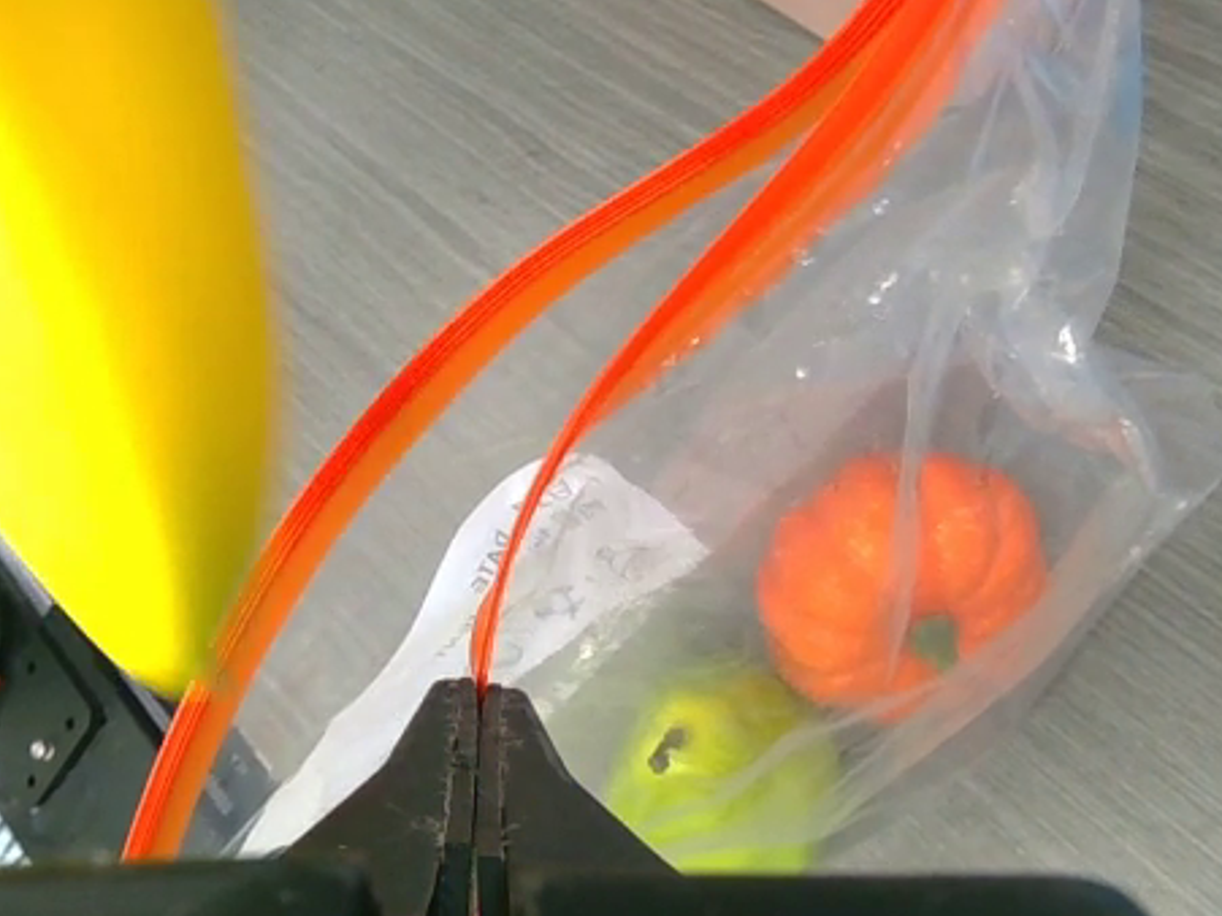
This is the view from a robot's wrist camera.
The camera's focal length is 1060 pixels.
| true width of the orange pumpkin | 0.088 meters |
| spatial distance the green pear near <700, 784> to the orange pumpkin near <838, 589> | 0.077 meters |
